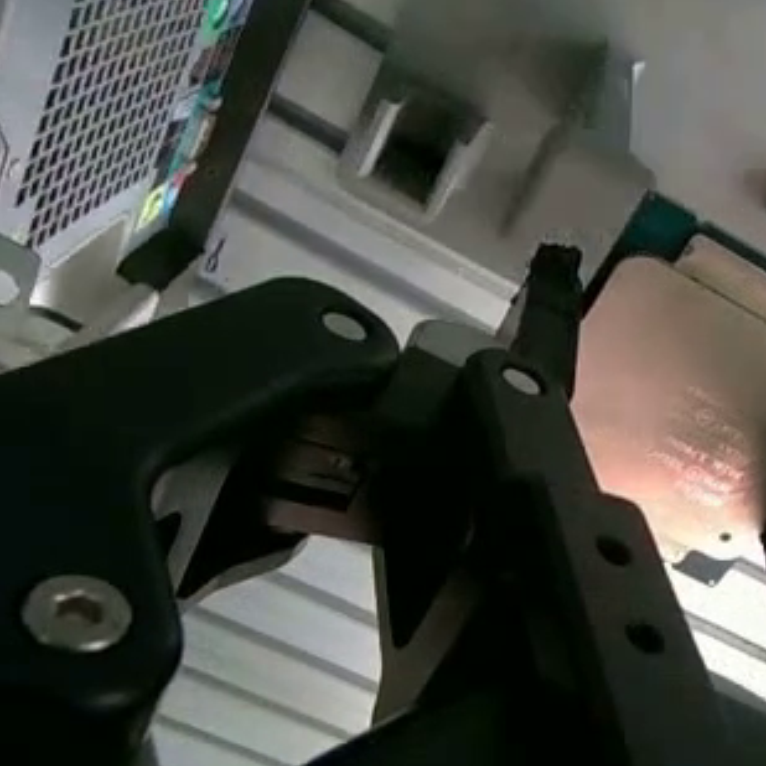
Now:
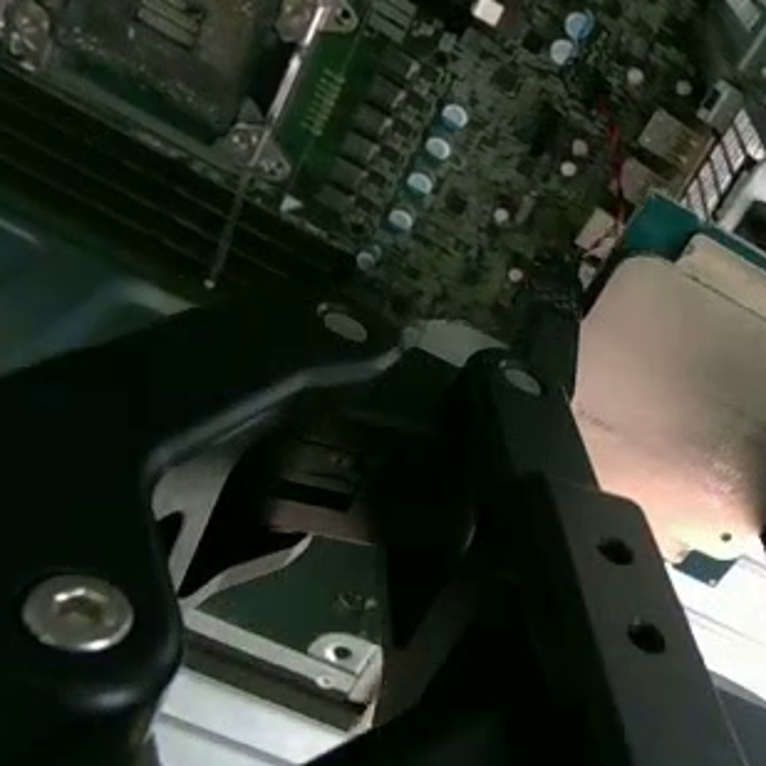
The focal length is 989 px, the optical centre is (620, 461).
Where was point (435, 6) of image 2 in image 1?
out of view
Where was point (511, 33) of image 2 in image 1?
out of view
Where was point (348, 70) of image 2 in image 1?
out of view
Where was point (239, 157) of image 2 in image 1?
out of view
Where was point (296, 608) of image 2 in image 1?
out of view
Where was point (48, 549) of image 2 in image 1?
on the gripper
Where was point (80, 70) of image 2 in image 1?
out of view
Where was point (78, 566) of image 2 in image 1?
on the gripper
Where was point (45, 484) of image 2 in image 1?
on the gripper
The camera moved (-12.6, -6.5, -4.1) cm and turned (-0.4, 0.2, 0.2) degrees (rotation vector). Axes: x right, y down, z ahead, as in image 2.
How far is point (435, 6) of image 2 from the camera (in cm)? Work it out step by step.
In image 1: out of view, so can't triangulate
Depth ~ 30.8 cm
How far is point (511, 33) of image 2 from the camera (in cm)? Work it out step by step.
In image 1: out of view, so can't triangulate
Depth ~ 31.2 cm
